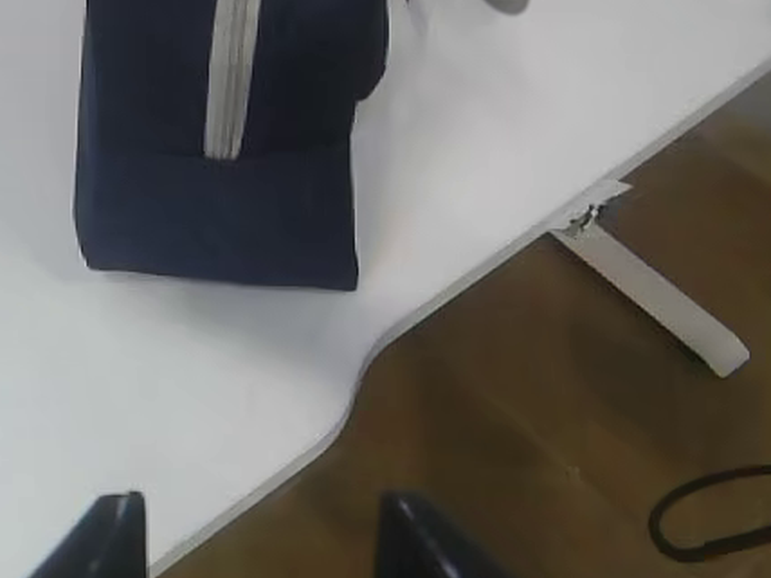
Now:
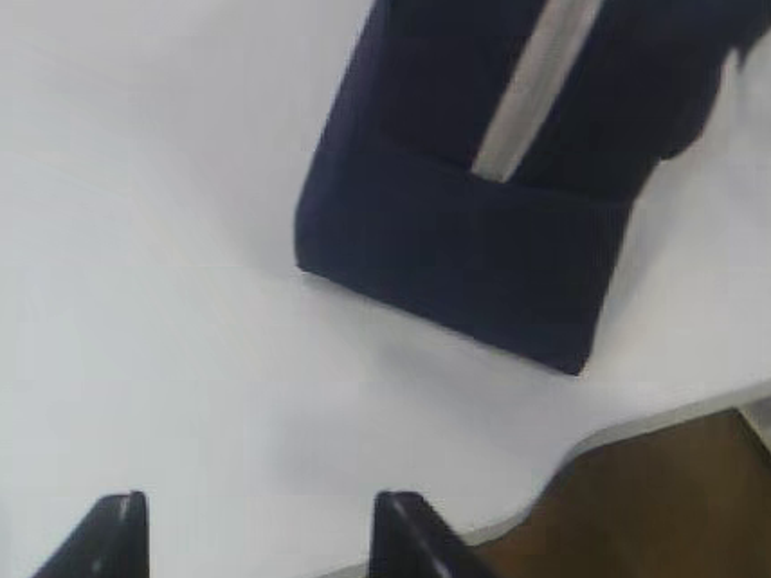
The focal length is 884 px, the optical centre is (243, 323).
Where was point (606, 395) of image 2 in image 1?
[382, 299]
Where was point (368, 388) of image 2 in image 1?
[185, 356]
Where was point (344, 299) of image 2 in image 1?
[143, 281]
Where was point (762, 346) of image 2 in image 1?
[498, 212]
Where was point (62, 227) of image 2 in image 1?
out of view
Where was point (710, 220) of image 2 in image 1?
[433, 111]
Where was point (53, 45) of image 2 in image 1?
out of view
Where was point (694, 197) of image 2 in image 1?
[415, 93]
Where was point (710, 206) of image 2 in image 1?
[430, 98]
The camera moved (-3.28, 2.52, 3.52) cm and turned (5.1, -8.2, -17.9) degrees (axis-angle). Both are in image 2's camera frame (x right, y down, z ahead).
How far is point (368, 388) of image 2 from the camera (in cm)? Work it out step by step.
Same point in image 1: (185, 356)
Lens distortion: small
Without the rotation = (185, 356) rotated by (-5.1, 8.2, 17.9) degrees = (290, 434)
Parallax in x = 290 - 368 = -78 px
Pixels from centre = 290 - 243 = 47 px
Depth = (focal length * move right - pixels from centre * move ahead) / parallax = (884 * (-3.28) - 47 * 3.52) / (-78) = (-2899.52 - 165.44) / (-78) = -3064.96 / (-78) = 39.3 cm
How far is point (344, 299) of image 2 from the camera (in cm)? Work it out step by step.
Same point in image 1: (143, 281)
Lens distortion: small
Without the rotation = (143, 281) rotated by (-5.1, 8.2, 17.9) degrees = (273, 350)
Parallax in x = 273 - 344 = -71 px
Pixels from centre = 273 - 243 = 30 px
Depth = (focal length * move right - pixels from centre * move ahead) / parallax = (884 * (-3.28) - 30 * 3.52) / (-71) = (-2899.52 - 105.6) / (-71) = -3005.12 / (-71) = 42.3 cm
